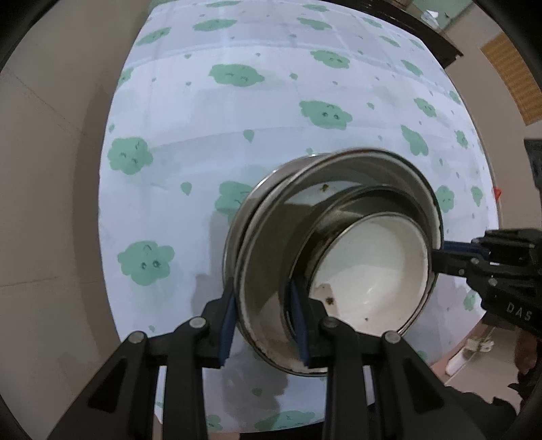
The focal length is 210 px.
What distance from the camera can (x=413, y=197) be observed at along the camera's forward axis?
0.125 m

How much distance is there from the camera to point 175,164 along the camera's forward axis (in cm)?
19.3

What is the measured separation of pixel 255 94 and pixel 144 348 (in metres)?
0.258

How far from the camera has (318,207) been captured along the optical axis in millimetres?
120

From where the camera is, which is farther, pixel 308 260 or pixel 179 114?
pixel 179 114

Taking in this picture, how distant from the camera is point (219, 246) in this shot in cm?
19.5

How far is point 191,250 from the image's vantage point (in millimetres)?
191

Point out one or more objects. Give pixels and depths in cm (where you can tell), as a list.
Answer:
- floor [51, 203]
- stacked metal bowls [271, 271]: 12.0 cm
- innermost bowl [369, 271]: 15.3 cm

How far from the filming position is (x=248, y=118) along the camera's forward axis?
0.675 ft

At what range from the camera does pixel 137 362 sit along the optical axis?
53mm

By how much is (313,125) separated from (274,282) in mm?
186

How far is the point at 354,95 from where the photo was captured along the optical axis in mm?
227

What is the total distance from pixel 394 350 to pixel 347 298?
0.095 m

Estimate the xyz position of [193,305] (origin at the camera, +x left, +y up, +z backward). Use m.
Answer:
(0.071, -0.073, -0.188)

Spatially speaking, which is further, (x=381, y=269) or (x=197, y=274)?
(x=197, y=274)

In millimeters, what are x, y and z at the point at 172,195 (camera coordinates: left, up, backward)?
(93, 36, -192)

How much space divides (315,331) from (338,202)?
7.7cm

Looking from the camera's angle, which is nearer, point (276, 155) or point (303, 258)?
point (303, 258)
